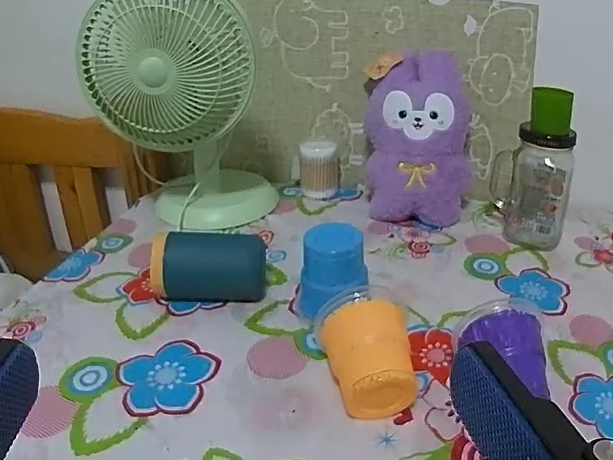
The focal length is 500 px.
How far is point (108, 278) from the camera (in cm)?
55.3
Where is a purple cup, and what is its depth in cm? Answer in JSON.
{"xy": [510, 325], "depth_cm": 31.7}
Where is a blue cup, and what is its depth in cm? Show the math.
Position in the image: (334, 267)
Opposite edges: (302, 268), (367, 275)
Apparent size = √((367 - 302)² + (275 - 268)²) = 65 px
Real size ≈ 5.9 cm
Depth = focal length × real size / apparent size = 500 × 5.9 / 65 = 45.4 cm
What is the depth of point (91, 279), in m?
0.547
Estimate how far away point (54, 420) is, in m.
0.350
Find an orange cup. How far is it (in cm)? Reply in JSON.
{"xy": [361, 329], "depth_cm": 34.7}
